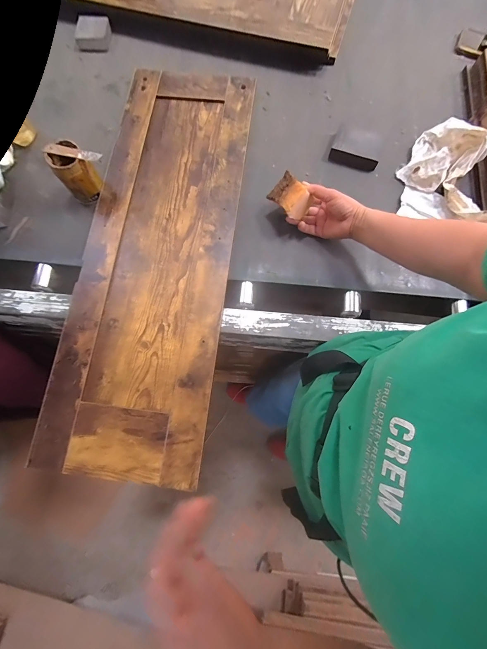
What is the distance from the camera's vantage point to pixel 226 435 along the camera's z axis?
3.753 feet

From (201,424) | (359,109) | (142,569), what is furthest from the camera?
(142,569)

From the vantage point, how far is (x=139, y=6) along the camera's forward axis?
614 mm

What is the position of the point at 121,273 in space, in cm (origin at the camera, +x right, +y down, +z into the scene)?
(-22.8, -9.6, 51.2)

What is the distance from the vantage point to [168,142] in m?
0.577

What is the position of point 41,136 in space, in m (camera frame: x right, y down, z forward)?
(-0.433, -0.405, 0.589)

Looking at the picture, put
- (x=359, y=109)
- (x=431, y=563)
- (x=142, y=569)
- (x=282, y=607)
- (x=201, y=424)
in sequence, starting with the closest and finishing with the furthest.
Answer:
(x=431, y=563)
(x=201, y=424)
(x=359, y=109)
(x=282, y=607)
(x=142, y=569)

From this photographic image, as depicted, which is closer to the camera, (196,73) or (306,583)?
(196,73)

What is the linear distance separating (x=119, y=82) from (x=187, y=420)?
74.3 cm

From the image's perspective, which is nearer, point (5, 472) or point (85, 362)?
point (85, 362)

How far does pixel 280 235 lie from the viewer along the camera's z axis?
1.780ft

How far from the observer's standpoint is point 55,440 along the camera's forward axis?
437 millimetres

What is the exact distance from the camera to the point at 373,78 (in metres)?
0.618

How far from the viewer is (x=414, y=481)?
0.182m

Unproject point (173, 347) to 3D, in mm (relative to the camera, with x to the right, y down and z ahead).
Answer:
(-123, 40, 482)

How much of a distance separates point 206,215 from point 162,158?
166mm

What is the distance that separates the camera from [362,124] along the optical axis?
1.880 ft

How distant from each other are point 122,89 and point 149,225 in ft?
1.156

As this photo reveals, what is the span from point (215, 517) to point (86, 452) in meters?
0.880

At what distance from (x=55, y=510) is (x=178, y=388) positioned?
111.1 centimetres

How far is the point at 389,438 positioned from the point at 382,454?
1.3cm

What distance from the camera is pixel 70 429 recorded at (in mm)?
445
